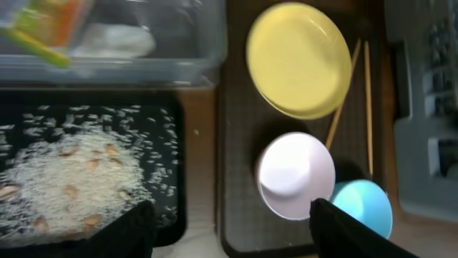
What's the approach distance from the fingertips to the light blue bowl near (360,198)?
23.0 centimeters
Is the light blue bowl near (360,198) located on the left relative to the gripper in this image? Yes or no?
No
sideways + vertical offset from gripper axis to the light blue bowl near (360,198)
22.0 centimeters to the right, 20.4 centimeters down
